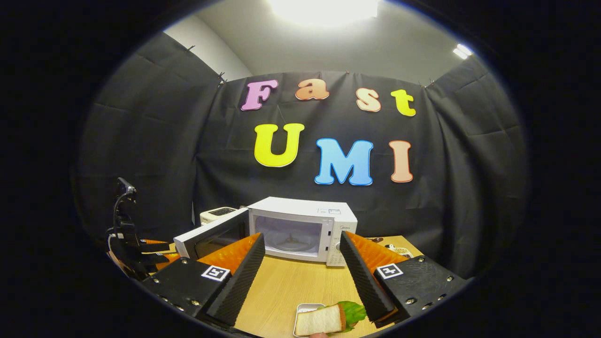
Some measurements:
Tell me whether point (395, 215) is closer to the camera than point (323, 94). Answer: Yes.
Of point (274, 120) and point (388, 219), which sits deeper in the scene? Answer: point (274, 120)
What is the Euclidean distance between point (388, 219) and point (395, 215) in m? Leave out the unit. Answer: 0.051
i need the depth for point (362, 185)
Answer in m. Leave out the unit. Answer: 0.838
